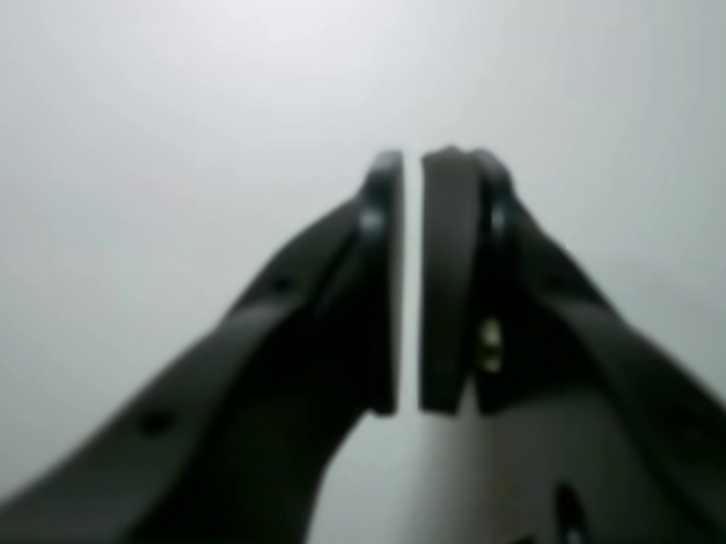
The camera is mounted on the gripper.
Prompt: From pixel (499, 451), how far is pixel (111, 316)? Answer in m.
Response: 0.103

Prompt: In this picture, how far from the camera is pixel (555, 164)? Answer in m.
Response: 0.151

Prompt: Guess how far pixel (593, 89) is from the lens. Answer in m.
Response: 0.150

Prompt: Say the depth of pixel (499, 451). Answer in m.
Response: 0.157

Prompt: What distance separates pixel (334, 98) from the camera? Answer in m.
Response: 0.158

